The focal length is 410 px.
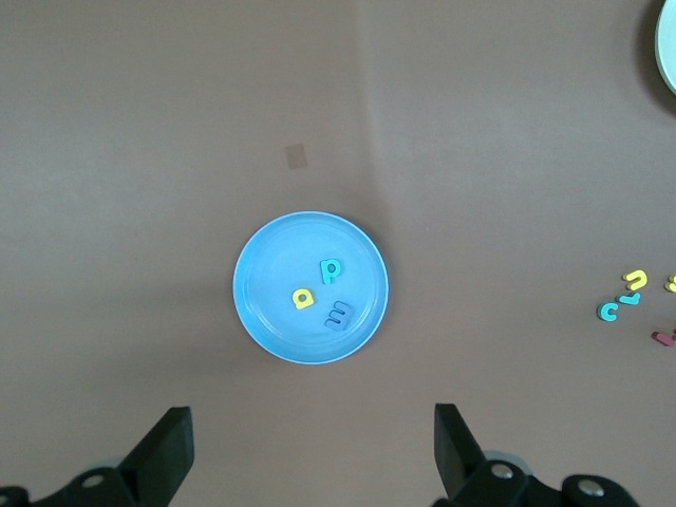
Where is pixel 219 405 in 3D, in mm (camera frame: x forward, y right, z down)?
(567, -170, 204)

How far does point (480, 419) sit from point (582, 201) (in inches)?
12.74

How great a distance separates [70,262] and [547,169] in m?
0.640

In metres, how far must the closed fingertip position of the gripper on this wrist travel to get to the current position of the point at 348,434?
0.446

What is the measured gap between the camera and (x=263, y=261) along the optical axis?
53.2 centimetres

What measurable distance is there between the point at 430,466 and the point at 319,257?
0.335 m

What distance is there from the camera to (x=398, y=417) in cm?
56.6

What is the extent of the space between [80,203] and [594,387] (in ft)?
2.409

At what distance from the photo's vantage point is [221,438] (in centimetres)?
57.3

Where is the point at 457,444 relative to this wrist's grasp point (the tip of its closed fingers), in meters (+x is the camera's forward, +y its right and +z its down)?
(-0.045, 0.045, -0.008)

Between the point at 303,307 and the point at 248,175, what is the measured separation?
0.186 meters

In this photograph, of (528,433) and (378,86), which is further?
(528,433)

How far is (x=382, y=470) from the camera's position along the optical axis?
57.6 cm

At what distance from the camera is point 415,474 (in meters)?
0.576

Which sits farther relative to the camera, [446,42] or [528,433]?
[528,433]

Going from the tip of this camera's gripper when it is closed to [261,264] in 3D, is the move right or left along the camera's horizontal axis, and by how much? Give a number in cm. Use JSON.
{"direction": "left", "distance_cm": 9.4}

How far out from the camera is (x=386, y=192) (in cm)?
52.9

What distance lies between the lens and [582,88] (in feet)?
1.672

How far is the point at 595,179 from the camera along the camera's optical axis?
20.60 inches

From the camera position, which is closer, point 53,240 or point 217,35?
point 217,35

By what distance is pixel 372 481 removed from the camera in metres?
0.578

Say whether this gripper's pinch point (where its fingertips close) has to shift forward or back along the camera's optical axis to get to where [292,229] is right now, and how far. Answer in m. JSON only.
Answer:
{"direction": "forward", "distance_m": 0.362}

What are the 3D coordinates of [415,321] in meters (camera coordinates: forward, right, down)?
(0.549, 0.099, 0.085)

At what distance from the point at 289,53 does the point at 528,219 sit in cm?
37.1

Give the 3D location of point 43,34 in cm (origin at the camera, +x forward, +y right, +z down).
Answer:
(51.0, -37.3, -28.0)
